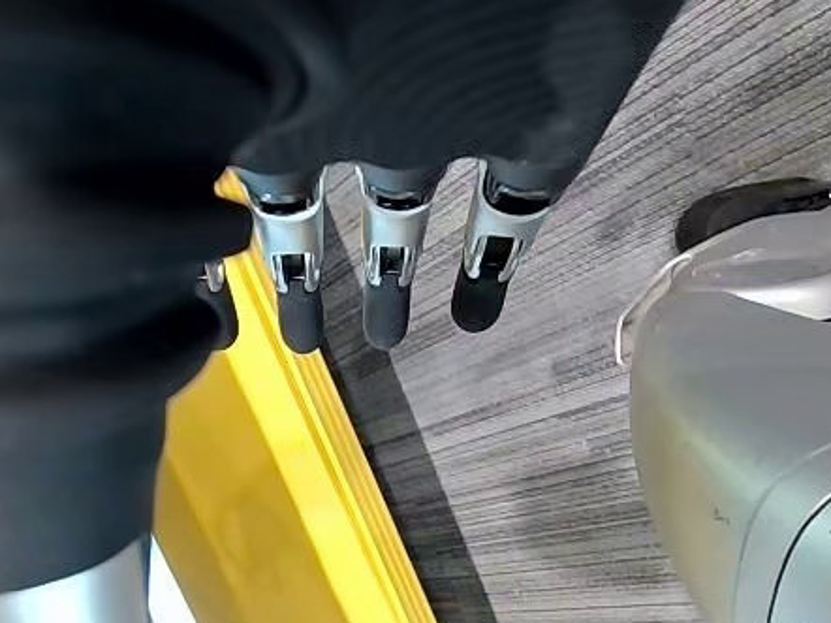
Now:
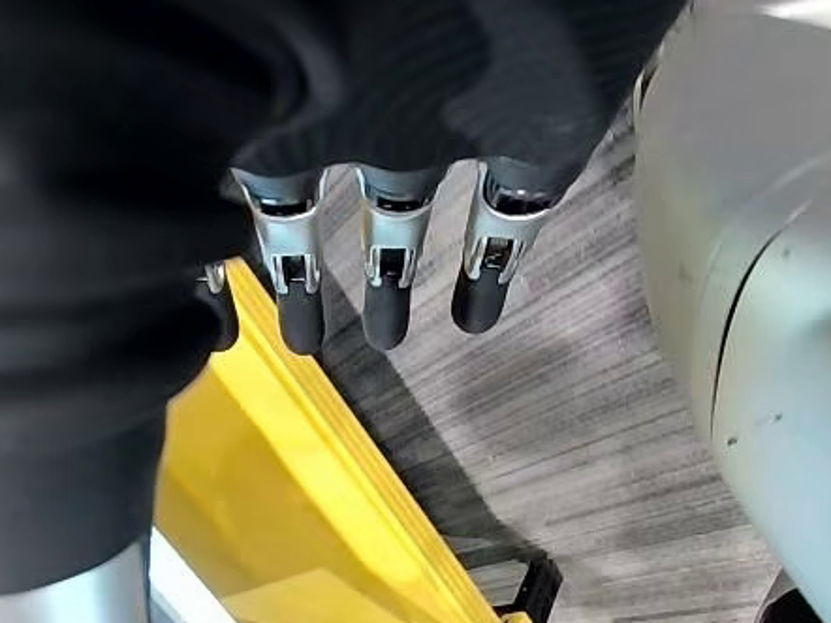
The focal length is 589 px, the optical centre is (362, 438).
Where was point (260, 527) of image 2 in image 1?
[279, 610]
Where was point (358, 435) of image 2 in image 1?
[398, 554]
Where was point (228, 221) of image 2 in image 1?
on the gripper
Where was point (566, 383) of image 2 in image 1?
[608, 545]
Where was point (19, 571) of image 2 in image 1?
on the gripper
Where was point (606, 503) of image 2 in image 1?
out of view
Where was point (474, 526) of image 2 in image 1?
out of view
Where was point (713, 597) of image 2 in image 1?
out of view
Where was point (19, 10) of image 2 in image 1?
on the gripper
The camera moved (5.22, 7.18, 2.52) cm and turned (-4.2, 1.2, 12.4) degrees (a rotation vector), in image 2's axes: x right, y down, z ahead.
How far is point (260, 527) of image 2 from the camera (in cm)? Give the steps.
In image 1: (279, 610)
Lens distortion: small
Corrected for the turn = (279, 610) rotated by (4.2, -1.2, -12.4) degrees = (302, 579)
Parallax in y = 579 - 527 = 52 px
Pixels from centre = 579 - 438 = 141 px
Depth = (focal length * move down - pixels from centre * move ahead) / parallax = (589 * 7.18 - 141 * 2.52) / 52 = (4229.02 - 355.32) / 52 = 3873.7 / 52 = 74.5 cm
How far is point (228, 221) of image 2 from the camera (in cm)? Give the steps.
In image 1: it moves with the camera, so can't triangulate
Depth ≈ 6.1 cm
